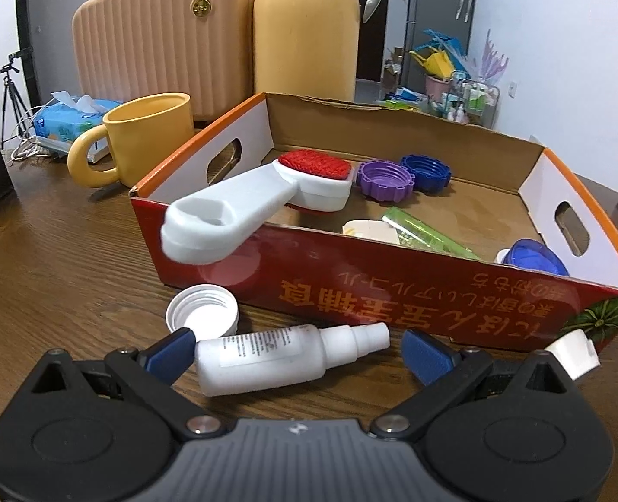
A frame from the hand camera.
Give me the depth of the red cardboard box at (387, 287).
15.1 cm
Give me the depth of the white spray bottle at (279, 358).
14.0 cm
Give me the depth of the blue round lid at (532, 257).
19.9 cm
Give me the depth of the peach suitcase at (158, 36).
32.8 cm
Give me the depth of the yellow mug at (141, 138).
25.7 cm
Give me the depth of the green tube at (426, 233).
19.9 cm
